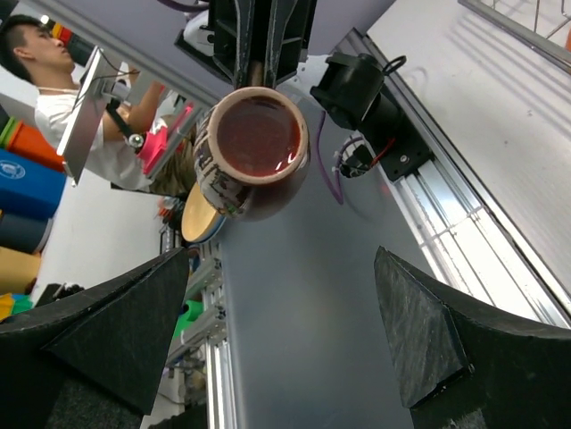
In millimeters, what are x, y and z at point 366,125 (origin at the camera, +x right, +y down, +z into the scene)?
(108, -127, 511)

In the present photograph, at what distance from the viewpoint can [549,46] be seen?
1.359ft

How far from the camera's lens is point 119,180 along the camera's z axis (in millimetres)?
1569

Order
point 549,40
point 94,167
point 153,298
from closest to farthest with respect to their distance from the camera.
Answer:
point 153,298
point 549,40
point 94,167

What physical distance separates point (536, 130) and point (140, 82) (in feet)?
2.68

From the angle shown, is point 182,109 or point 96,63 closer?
point 96,63

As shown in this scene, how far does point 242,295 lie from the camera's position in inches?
27.59

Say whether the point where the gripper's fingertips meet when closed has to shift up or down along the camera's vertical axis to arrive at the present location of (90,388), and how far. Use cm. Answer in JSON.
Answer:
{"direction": "down", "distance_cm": 2.1}

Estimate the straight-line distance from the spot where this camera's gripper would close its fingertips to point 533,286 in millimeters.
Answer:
318

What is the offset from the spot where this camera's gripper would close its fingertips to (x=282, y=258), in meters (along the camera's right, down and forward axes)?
(-0.013, 0.065, 0.495)

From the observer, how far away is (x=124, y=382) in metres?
0.09

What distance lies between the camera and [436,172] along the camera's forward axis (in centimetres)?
46.8

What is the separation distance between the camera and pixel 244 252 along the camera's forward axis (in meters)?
0.74

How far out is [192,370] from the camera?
6.576 feet

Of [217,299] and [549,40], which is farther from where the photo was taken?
[217,299]

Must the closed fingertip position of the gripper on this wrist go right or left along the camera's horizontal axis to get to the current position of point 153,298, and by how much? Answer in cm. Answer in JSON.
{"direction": "left", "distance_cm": 4.0}

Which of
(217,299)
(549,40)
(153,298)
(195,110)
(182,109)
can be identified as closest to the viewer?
(153,298)

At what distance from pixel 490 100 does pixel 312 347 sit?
0.42m

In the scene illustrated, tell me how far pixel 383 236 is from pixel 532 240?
18.3cm

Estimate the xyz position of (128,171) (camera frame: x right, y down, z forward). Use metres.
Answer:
(-0.715, -0.182, 1.526)

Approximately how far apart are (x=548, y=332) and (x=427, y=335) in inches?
1.18

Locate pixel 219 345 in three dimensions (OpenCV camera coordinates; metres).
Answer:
(-0.146, 0.266, 0.703)

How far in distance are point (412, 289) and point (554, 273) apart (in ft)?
1.07

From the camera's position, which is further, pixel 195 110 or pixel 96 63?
pixel 195 110

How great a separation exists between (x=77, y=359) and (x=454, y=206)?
1.438 feet

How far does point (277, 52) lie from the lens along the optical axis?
18.7 cm

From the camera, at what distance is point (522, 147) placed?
1.309 feet
